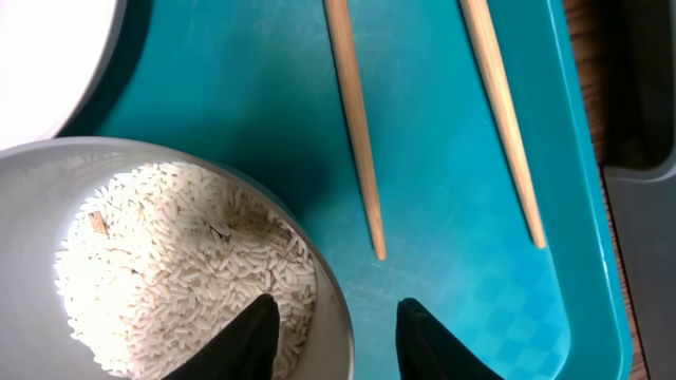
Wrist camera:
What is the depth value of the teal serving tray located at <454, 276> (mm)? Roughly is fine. Close to 142 millimeters.
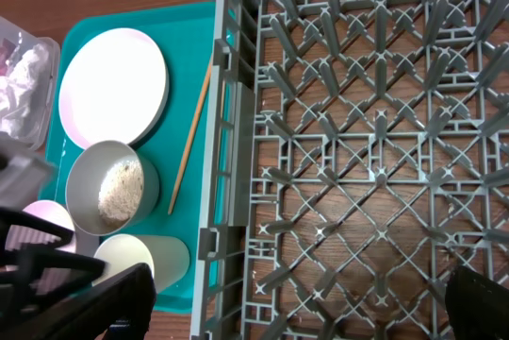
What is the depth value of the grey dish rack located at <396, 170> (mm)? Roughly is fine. Close to 338 millimeters.
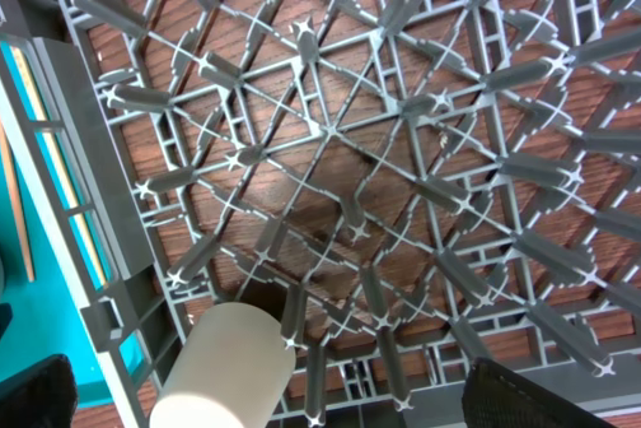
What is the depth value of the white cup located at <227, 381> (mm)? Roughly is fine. Close to 221 millimeters.
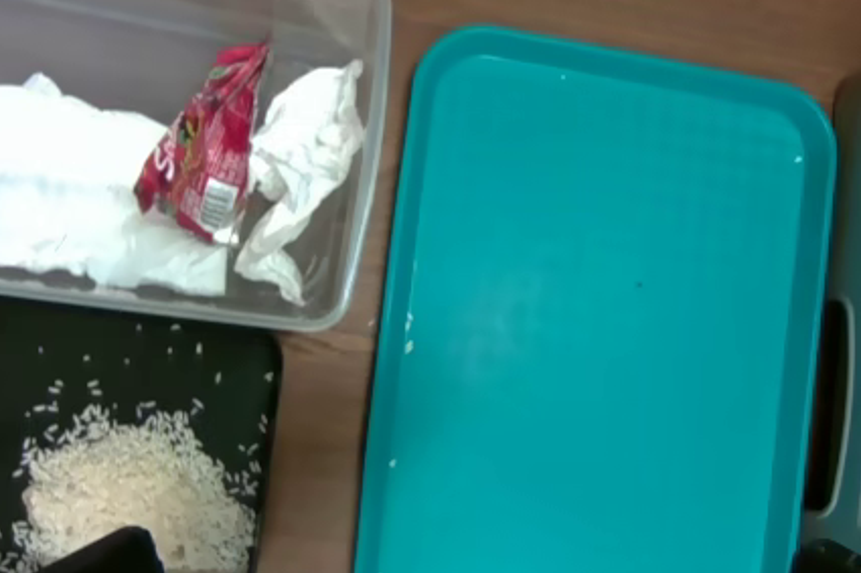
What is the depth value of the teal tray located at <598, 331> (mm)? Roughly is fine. Close to 452 millimeters.
